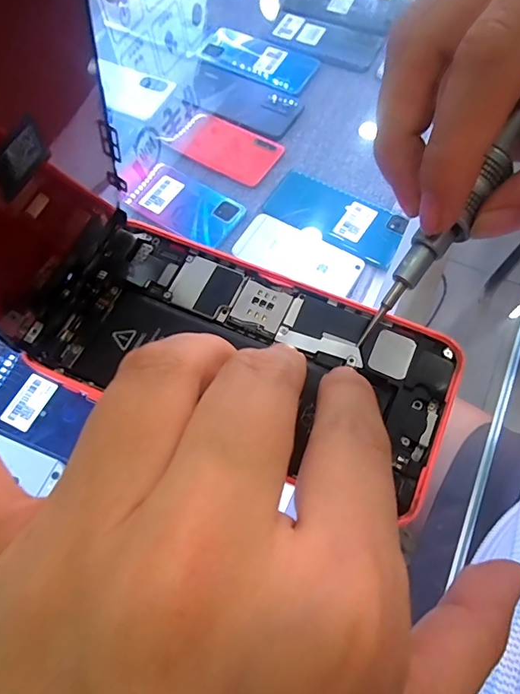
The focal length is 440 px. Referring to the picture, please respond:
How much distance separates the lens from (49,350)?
139 millimetres

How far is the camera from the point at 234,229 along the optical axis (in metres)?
0.505

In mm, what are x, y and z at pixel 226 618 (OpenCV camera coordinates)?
(-4, 32, 51)

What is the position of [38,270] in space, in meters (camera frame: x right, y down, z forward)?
(-0.070, -0.024, 0.145)

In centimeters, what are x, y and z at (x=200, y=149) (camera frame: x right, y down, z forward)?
(-7.1, -24.0, 55.7)

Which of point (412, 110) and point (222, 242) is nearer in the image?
point (412, 110)

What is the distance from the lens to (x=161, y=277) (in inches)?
5.85

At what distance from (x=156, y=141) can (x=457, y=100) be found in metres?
0.527

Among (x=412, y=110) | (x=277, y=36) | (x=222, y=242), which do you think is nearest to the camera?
(x=412, y=110)

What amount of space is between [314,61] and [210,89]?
14.9cm

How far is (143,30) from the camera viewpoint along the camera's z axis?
25.52 inches

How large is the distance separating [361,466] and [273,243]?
0.434 metres

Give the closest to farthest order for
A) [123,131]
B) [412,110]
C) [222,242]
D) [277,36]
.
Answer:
[412,110]
[222,242]
[123,131]
[277,36]

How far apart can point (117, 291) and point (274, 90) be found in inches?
21.44

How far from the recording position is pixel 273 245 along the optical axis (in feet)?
1.609

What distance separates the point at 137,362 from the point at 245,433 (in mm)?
26

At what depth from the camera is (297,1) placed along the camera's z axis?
664mm

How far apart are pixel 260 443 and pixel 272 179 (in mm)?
512

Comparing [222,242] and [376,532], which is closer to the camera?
[376,532]

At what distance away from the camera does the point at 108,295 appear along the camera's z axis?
0.149 metres

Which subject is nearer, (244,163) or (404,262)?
(404,262)

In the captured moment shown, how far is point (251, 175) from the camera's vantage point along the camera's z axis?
535mm

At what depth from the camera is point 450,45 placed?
112mm
